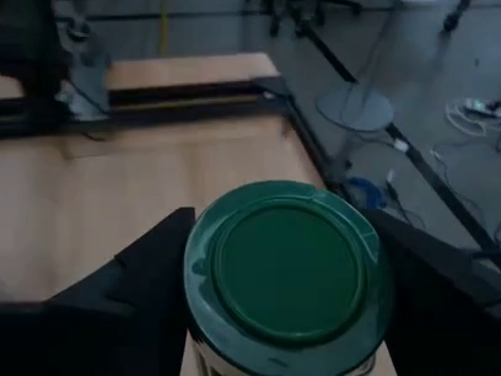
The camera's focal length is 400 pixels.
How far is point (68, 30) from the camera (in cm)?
60.8
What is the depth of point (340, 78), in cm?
223.7
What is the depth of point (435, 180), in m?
1.710
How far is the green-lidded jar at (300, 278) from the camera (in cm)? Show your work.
Actual size ≈ 4.3 cm
Opposite edges: (184, 278), (391, 278)
Size in pixels = 391 - 184 = 207 px
Depth = focal length * actual size / size in pixels = 400 * 4.3 / 207 = 8.3 cm
